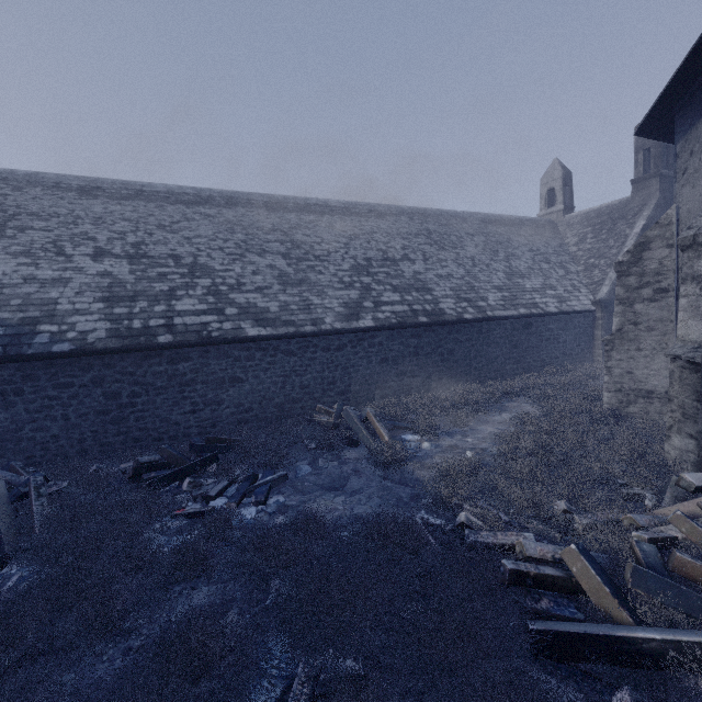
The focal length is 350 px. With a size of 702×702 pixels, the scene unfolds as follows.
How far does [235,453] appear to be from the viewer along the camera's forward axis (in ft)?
26.2

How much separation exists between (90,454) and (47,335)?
289cm

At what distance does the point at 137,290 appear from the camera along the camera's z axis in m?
9.66

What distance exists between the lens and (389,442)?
24.7ft

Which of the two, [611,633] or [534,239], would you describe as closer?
[611,633]

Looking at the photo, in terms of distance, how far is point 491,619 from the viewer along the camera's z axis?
3.14 m

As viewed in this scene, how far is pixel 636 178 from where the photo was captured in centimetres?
1923

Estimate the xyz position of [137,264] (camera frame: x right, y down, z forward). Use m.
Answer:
(-6.35, -2.56, 10.45)

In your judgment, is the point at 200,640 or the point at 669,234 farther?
the point at 669,234

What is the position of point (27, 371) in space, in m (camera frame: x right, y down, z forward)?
(-7.07, 0.44, 7.68)

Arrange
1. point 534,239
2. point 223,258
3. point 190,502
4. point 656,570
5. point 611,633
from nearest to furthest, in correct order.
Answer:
point 611,633, point 656,570, point 190,502, point 223,258, point 534,239

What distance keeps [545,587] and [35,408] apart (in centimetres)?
995

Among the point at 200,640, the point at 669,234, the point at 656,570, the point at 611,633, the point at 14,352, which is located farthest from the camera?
the point at 669,234

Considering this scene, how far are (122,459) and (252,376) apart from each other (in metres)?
3.51

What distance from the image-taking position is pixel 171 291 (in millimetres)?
9969

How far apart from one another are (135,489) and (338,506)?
4054 mm

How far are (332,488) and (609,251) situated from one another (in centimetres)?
1985

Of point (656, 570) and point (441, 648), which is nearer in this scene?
point (441, 648)

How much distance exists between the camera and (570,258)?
20.0 m

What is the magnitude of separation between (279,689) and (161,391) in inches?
293

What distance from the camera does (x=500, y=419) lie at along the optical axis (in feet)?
32.7

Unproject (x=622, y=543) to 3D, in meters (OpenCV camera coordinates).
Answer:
(3.04, 2.16, 3.94)

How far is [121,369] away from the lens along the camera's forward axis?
27.7 ft
